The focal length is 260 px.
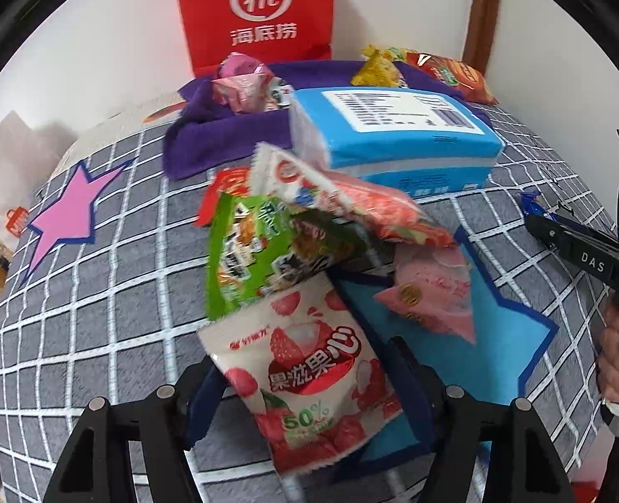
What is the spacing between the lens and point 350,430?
7.6 centimetres

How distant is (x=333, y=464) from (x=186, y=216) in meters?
0.174

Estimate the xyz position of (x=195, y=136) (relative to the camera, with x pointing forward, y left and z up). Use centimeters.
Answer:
(18.0, 9.2, 9.6)

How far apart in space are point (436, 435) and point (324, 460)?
1.63 inches

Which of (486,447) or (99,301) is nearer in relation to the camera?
(486,447)

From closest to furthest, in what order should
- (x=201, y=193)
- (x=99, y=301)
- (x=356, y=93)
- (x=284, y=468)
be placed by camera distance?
(x=284, y=468) → (x=99, y=301) → (x=356, y=93) → (x=201, y=193)

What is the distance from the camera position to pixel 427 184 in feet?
0.549

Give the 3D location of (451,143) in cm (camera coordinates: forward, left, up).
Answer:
(14.3, -9.4, 7.4)

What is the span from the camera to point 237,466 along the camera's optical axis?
0.254ft

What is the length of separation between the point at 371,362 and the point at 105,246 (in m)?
0.198

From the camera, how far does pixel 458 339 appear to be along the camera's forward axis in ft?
0.376

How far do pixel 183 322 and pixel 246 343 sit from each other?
0.060 meters

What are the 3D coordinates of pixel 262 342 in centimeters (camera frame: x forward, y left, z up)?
(8.6, 1.7, -3.2)

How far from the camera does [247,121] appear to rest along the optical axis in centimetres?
18.5

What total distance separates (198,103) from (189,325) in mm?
220

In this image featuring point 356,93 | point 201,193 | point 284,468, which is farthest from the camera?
point 201,193

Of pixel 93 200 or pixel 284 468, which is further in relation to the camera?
pixel 93 200

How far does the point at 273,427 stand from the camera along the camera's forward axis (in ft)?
0.235

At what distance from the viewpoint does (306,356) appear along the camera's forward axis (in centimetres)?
8.6

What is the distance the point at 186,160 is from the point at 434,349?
0.730 feet

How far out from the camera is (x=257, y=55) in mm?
302

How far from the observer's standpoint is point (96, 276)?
137 millimetres

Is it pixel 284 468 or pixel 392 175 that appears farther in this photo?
pixel 392 175
